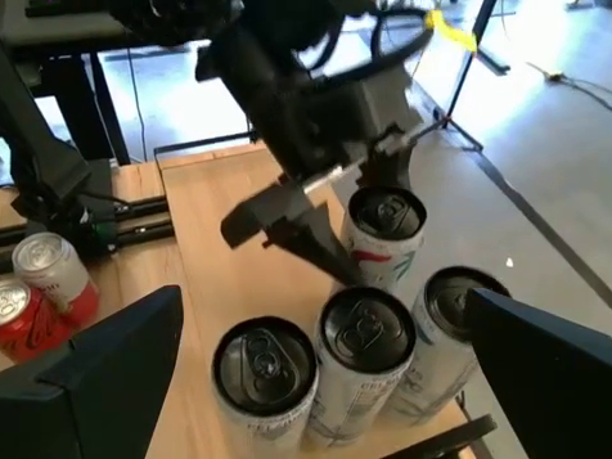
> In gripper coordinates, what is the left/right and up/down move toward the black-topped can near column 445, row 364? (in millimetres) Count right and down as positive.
(77, 103)
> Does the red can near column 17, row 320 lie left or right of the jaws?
left
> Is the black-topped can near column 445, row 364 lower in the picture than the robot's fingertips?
yes
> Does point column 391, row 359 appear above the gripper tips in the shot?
no
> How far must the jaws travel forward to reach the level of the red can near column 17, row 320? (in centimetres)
26.4
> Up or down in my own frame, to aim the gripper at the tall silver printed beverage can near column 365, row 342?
down
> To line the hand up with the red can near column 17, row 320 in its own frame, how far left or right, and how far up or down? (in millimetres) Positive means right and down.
(-294, 178)
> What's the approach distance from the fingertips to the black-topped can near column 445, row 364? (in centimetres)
10.4
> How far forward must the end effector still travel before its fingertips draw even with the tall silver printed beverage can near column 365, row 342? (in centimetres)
9.4
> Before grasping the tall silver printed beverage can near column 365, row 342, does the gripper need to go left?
no
